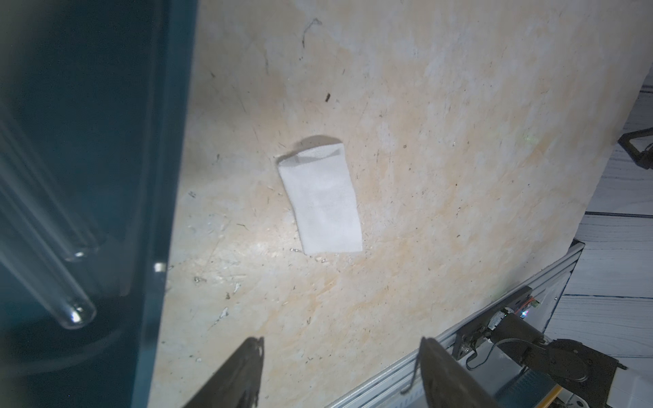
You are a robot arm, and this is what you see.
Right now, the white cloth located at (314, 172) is 97 mm from the gripper tips.
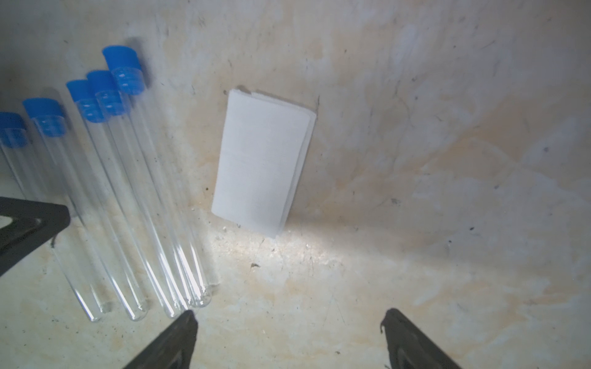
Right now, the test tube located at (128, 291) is 157 mm from the gripper tips.
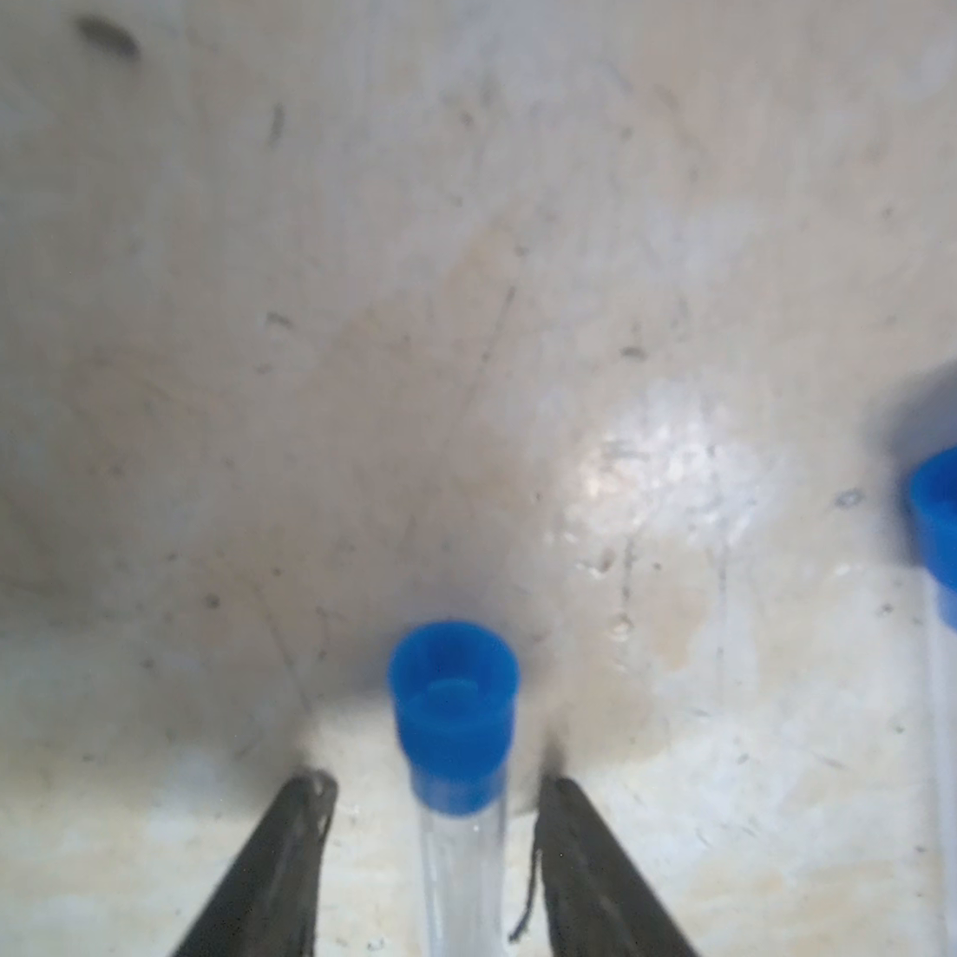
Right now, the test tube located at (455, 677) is 31 mm from the gripper tips.
